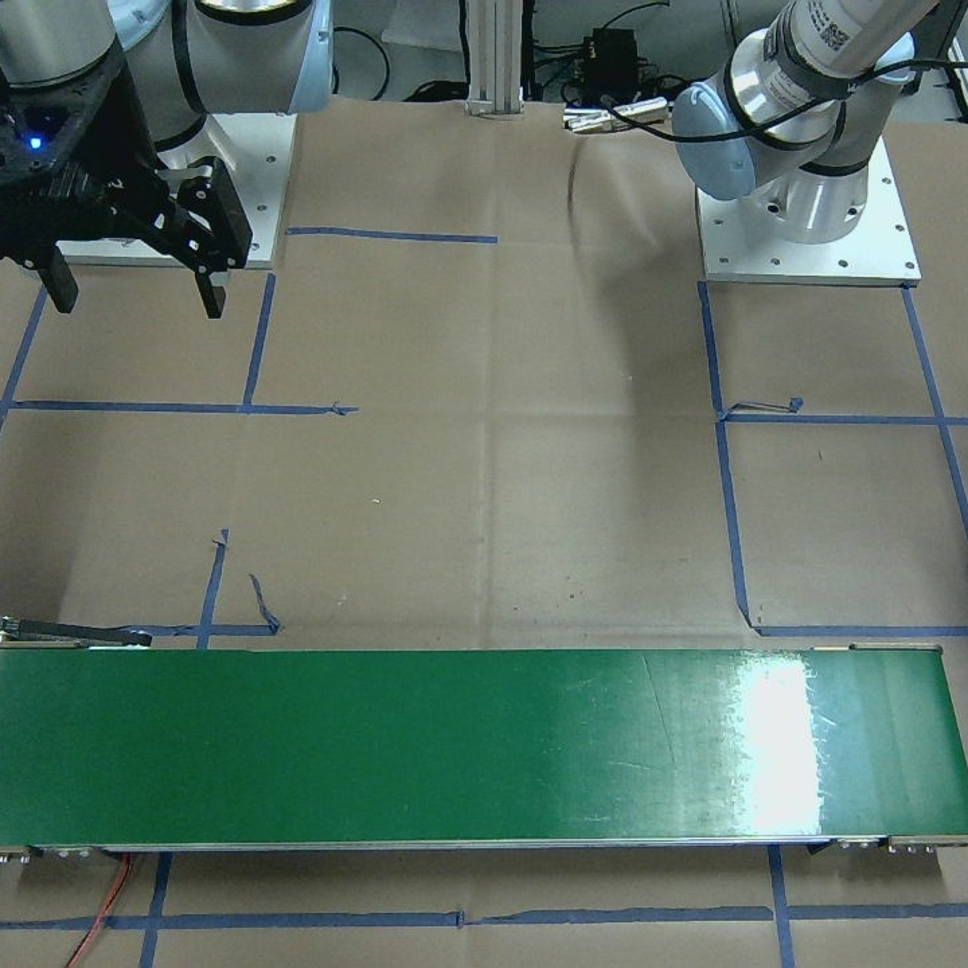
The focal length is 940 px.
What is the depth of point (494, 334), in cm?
102.6
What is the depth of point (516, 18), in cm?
107.6
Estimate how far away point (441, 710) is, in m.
0.748
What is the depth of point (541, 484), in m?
0.934
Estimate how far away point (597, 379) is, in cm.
100.1
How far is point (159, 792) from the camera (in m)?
0.705
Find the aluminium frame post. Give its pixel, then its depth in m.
(494, 27), 1.089 m
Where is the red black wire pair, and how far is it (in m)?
(127, 863), 0.736 m
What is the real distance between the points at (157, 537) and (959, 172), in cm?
104.4
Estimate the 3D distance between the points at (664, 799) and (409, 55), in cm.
208.6
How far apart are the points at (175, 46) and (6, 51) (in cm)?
56.2
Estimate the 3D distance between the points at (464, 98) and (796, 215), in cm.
43.7
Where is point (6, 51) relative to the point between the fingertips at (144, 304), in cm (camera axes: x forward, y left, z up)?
-17.7, -1.8, 7.6
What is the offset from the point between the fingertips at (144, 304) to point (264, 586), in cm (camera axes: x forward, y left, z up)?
27.6, 1.2, -20.6
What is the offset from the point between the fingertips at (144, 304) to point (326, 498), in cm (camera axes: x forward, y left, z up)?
32.1, -3.4, -12.4
